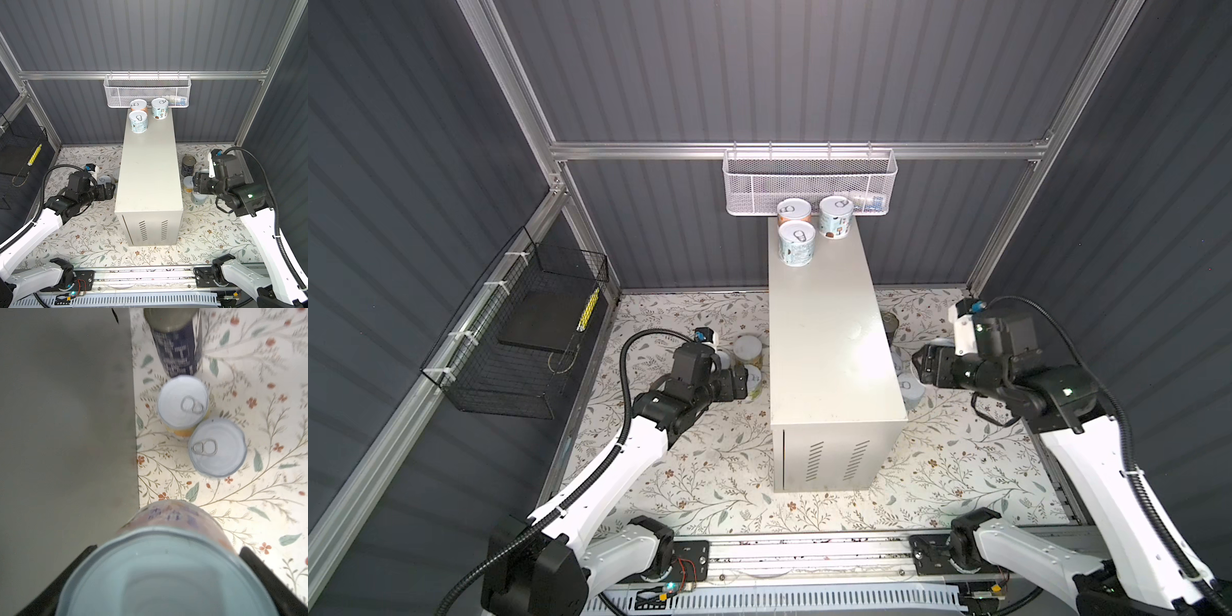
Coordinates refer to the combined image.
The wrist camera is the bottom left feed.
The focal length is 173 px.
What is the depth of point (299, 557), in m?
0.24
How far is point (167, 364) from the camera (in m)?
0.29
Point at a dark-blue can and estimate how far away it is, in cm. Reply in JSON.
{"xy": [176, 343], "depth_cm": 23.7}
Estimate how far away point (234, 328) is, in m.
0.31
